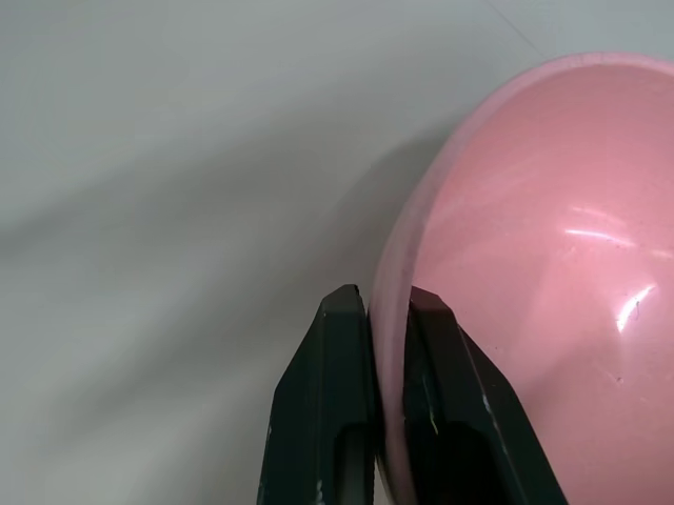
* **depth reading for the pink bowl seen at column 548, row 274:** 13.1 centimeters
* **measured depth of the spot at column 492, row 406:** 6.1 centimeters
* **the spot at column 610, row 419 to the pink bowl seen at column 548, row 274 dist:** 5.0 centimeters
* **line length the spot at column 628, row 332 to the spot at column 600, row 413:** 2.8 centimeters
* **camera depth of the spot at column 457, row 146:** 7.2 centimeters
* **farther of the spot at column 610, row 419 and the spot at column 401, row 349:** the spot at column 610, row 419
